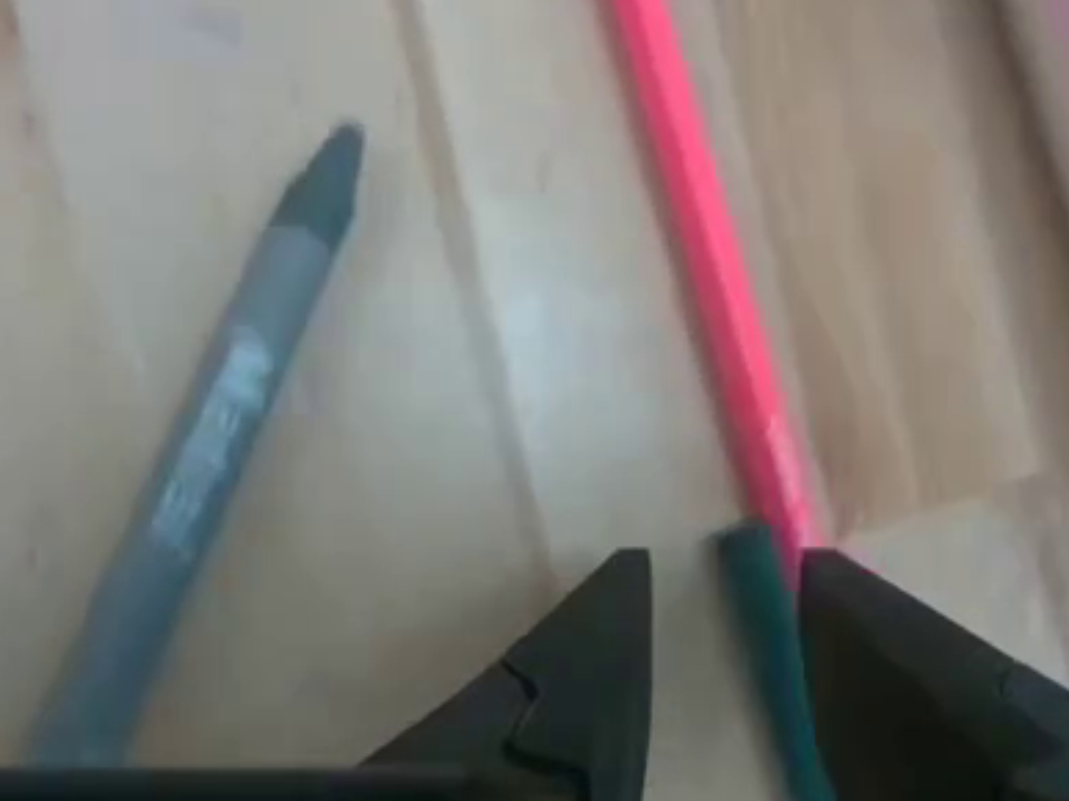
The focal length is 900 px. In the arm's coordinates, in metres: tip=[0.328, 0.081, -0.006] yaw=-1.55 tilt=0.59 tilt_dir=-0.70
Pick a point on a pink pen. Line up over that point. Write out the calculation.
Pink pen: pixel (694, 205)
Spot straight below the gripper: (683, 578)
Offset right in the picture ≈ 0.001 m
Offset up in the picture ≈ 0.050 m
Picture right, in the arm's axes = (cos(yaw), sin(yaw)) = (cos(-1.55), sin(-1.55)) = (0.021, -1.000)
Picture up, in the arm's axes = (-sin(yaw), cos(yaw)) = (1.000, 0.021)
Move = offset right * picture right + offset up * picture up = 0.001 * (0.021, -1.000) + 0.050 * (1.000, 0.021) = (0.050, 0.000) m
New position = tip + move = (0.328, 0.081) + (0.050, 0.000) = (0.378, 0.081) m
Distance to move = sqrt(0.050^2 + 0.000^2) = 0.050 m
Lined up already (within 0.02 m)? 0.050 >= 0.02, so no
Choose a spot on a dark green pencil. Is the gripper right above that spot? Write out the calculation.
Dark green pencil: pixel (755, 617)
Spot straight below the gripper: (683, 578)
Offset right in the picture ≈ 0.010 m
Offset up in the picture ≈ -0.005 m
Picture right, in the arm's axes = (cos(yaw), sin(yaw)) = (cos(-1.55), sin(-1.55)) = (0.021, -1.000)
Picture up, in the arm's axes = (-sin(yaw), cos(yaw)) = (1.000, 0.021)
Move = offset right * picture right + offset up * picture up = 0.010 * (0.021, -1.000) + (-0.005) * (1.000, 0.021) = (-0.005, -0.010) m
New position = tip + move = (0.328, 0.081) + (-0.005, -0.010) = (0.323, 0.071) m
Distance to move = sqrt((-0.005)^2 + (-0.010)^2) = 0.011 m
Lined up (within 0.02 m)? 0.011 < 0.02, so yes
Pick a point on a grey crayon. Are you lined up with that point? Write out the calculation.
Grey crayon: pixel (197, 468)
Spot straight below the gripper: (683, 578)
Offset right in the picture ≈ -0.059 m
Offset up in the picture ≈ 0.013 m
Picture right, in the arm's axes = (cos(yaw), sin(yaw)) = (cos(-1.55), sin(-1.55)) = (0.021, -1.000)
Picture up, in the arm's axes = (-sin(yaw), cos(yaw)) = (1.000, 0.021)
Move = offset right * picture right + offset up * picture up = -0.059 * (0.021, -1.000) + 0.013 * (1.000, 0.021) = (0.012, 0.059) m
New position = tip + move = (0.328, 0.081) + (0.012, 0.059) = (0.340, 0.140) m
Distance to move = sqrt(0.012^2 + 0.059^2) = 0.060 m
Lined up (within 0.02 m)? 0.060 >= 0.02, so no
